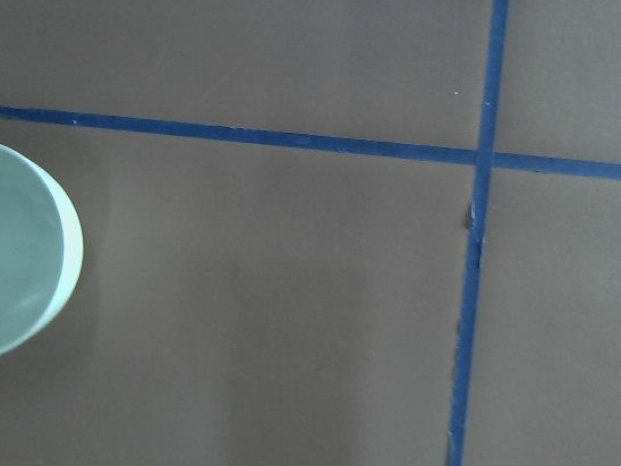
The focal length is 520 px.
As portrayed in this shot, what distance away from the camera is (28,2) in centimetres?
38.7

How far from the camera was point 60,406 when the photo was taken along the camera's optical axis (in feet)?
1.233

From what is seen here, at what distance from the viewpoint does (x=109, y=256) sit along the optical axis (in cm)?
37.5

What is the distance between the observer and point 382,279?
0.350 meters

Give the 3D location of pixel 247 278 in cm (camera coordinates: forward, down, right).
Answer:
(36.1, 3.1, -4.3)

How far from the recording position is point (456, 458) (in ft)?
1.122

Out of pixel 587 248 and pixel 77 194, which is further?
pixel 77 194

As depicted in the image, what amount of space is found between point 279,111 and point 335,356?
0.563 ft

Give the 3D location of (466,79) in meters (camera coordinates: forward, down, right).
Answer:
(0.346, -0.102, 0.104)

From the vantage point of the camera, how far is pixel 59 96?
38.3cm

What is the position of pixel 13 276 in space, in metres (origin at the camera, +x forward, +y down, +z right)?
(0.374, 0.031, -0.212)

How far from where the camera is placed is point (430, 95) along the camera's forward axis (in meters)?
0.349

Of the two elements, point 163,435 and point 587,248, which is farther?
point 163,435

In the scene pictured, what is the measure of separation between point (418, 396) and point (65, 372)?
0.812ft

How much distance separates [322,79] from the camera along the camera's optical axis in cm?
35.8

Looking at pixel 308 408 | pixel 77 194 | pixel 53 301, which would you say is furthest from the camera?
pixel 77 194

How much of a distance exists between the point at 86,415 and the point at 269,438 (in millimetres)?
132

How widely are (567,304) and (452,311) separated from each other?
0.072 meters

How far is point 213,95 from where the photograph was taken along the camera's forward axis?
0.368 meters

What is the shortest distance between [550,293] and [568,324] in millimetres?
23

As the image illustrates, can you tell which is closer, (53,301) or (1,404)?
(53,301)

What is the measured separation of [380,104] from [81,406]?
0.297m

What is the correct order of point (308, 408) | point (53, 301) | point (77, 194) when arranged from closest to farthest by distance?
point (53, 301) → point (308, 408) → point (77, 194)
